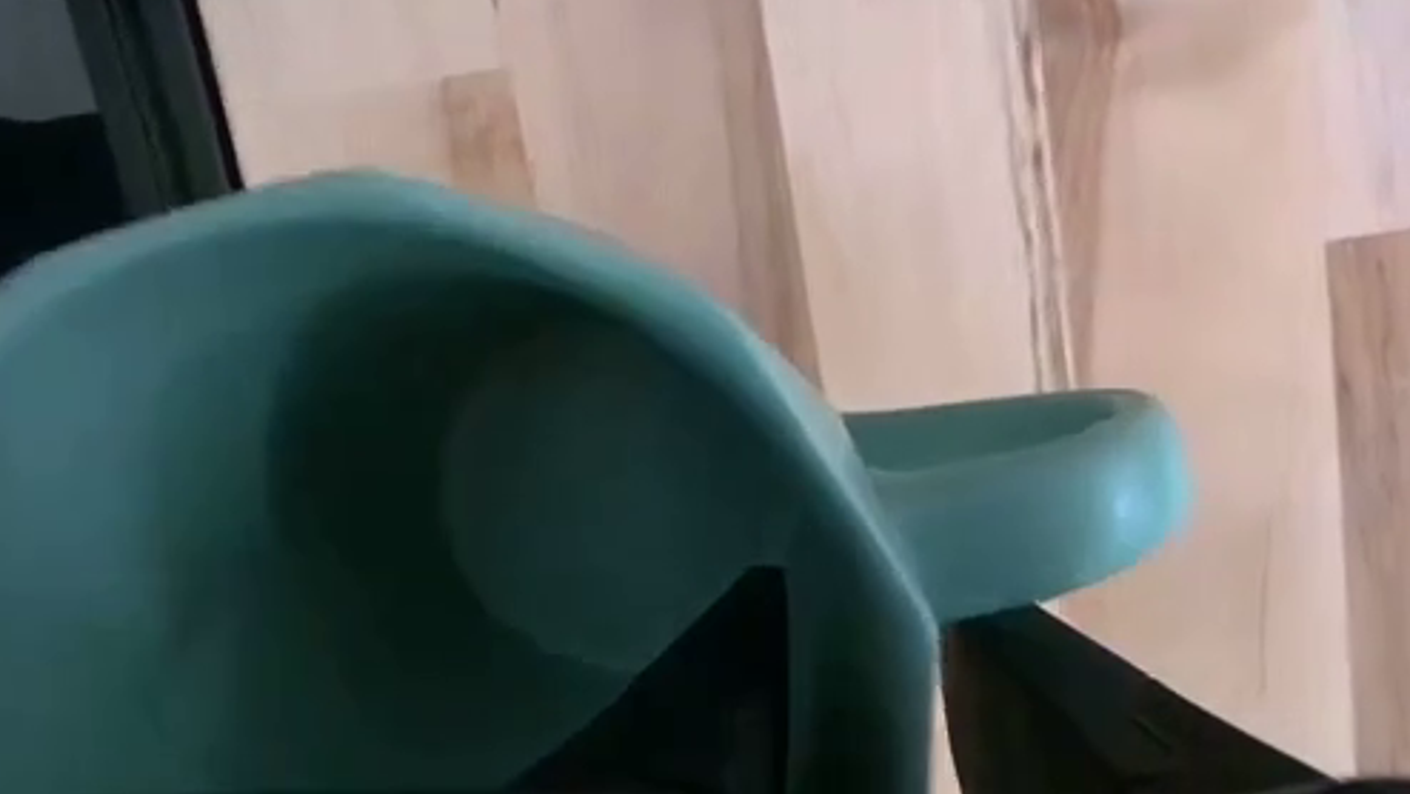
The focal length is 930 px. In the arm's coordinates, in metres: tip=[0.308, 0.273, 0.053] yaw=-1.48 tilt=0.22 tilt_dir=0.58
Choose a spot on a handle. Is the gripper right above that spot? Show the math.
Handle: at (1034, 484)
Going straight down, the gripper lands at: (873, 607)
Gap right in the image ~ 0.014 m
Gap up in the image ~ 0.020 m
Image right, in the arm's axes = (cos(yaw), sin(yaw)) = (cos(-1.48), sin(-1.48)) = (0.091, -0.996)
Image up, in the arm's axes = (-sin(yaw), cos(yaw)) = (0.996, 0.091)
Move = gap right * image right + gap up * image up = 0.014 * (0.091, -0.996) + 0.020 * (0.996, 0.091) = (0.021, -0.012) m
Goal = tip + move = (0.308, 0.273) + (0.021, -0.012) = (0.329, 0.261) m
Distance to move = sqrt(0.021**2 + (-0.012)**2) = 0.024 m
Lined up (within 0.02 m)? 0.024 >= 0.02, so no
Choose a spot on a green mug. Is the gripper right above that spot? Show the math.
Green mug: at (343, 461)
Going straight down, the gripper lands at: (873, 607)
Gap right in the image ~ -0.075 m
Gap up in the image ~ 0.013 m
Image right, in the arm's axes = (cos(yaw), sin(yaw)) = (cos(-1.48), sin(-1.48)) = (0.091, -0.996)
Image up, in the arm's axes = (-sin(yaw), cos(yaw)) = (0.996, 0.091)
Move = gap right * image right + gap up * image up = -0.075 * (0.091, -0.996) + 0.013 * (0.996, 0.091) = (0.006, 0.076) m
Goal = tip + move = (0.308, 0.273) + (0.006, 0.076) = (0.314, 0.349) m
Distance to move = sqrt(0.006**2 + 0.076**2) = 0.076 m
Lined up (within 0.02 m)? 0.076 >= 0.02, so no
